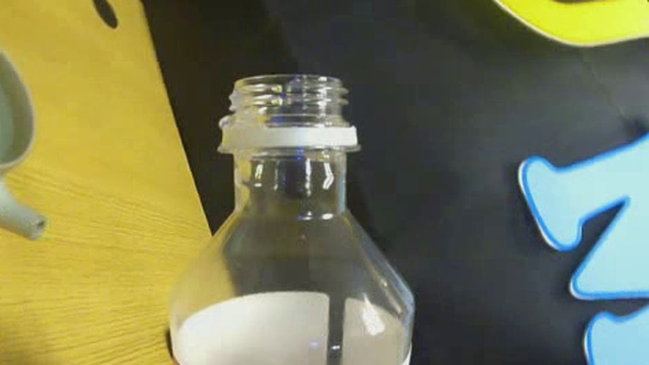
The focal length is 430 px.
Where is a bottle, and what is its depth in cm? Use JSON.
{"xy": [290, 297], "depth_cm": 7.9}
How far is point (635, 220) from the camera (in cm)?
39.5
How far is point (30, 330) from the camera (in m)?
0.188
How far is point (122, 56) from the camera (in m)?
0.445
